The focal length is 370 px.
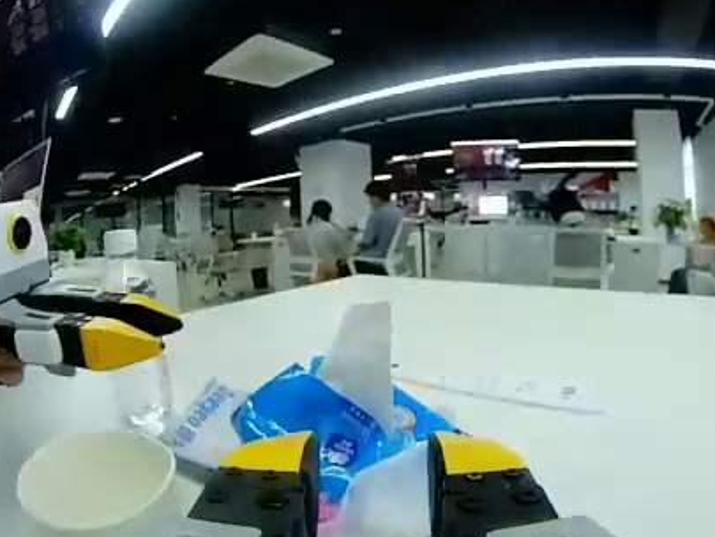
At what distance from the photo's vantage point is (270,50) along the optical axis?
282.6cm

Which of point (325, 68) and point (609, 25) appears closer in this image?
point (609, 25)

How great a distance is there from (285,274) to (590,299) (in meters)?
3.63

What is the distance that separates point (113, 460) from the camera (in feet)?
0.42

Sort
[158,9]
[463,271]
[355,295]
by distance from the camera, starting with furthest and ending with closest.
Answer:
[158,9]
[463,271]
[355,295]

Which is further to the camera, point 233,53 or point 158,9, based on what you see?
point 233,53

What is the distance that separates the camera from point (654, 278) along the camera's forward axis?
2.13m

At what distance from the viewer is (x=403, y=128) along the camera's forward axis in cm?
511.0

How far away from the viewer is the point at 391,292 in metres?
0.91

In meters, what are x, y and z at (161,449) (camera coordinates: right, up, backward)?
(-0.082, -0.075, -0.128)

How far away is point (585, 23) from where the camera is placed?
2.48m

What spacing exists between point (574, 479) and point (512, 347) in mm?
283

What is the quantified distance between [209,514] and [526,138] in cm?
566.4

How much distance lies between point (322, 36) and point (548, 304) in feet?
10.91

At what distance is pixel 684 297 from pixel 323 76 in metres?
4.10

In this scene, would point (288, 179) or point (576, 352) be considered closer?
point (576, 352)

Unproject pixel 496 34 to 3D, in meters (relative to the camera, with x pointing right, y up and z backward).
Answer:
(1.336, 2.274, -2.932)

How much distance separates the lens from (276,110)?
460.0cm

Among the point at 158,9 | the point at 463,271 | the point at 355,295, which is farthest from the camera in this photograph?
the point at 158,9

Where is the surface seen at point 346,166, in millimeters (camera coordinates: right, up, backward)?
(-148, 1411, -5079)

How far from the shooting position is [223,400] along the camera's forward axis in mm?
291

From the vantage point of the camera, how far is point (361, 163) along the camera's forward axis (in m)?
5.14

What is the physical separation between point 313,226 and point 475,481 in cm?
358.4
